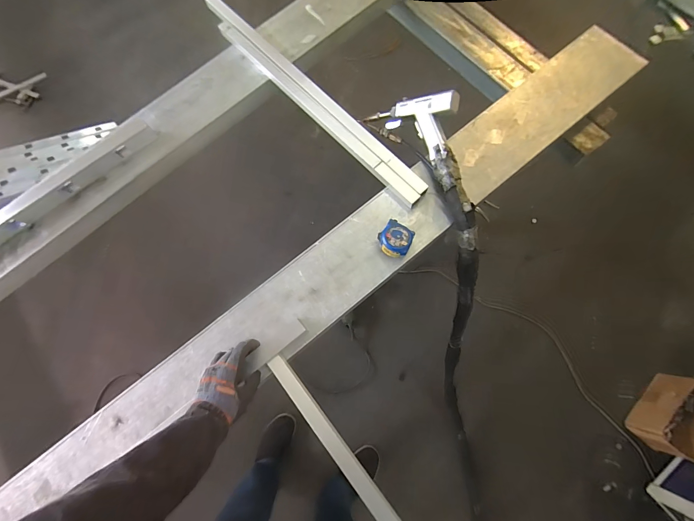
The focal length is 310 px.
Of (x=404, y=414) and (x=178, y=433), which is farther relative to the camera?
(x=404, y=414)

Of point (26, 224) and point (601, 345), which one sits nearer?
point (26, 224)

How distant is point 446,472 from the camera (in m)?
1.06

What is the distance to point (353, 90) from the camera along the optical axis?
4.931 ft

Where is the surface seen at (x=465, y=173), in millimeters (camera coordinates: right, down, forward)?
(252, -184, 664)

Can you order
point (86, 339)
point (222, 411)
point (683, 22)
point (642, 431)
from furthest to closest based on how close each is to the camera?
point (683, 22) → point (86, 339) → point (642, 431) → point (222, 411)

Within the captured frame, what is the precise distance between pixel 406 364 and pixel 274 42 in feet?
3.53

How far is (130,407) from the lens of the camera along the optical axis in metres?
0.57

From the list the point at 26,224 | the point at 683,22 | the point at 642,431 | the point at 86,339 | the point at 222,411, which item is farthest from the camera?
the point at 683,22

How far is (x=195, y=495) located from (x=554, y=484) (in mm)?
1373

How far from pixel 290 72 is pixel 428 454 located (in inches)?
49.13

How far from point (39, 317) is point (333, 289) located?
1377 mm

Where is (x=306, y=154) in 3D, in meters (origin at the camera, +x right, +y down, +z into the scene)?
(-0.164, -0.432, 1.287)

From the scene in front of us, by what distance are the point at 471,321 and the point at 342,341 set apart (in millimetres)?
542

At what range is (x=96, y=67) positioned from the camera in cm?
163.6

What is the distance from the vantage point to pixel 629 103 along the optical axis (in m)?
1.52

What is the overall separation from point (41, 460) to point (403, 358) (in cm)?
96.6

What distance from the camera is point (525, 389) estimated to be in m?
1.24

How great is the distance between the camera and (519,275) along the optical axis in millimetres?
1182

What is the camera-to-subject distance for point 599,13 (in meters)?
1.53

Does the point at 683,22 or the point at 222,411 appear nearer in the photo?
the point at 222,411

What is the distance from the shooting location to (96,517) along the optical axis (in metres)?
0.30

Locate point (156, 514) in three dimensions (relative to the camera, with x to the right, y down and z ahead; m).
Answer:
(-0.210, 0.280, 0.341)
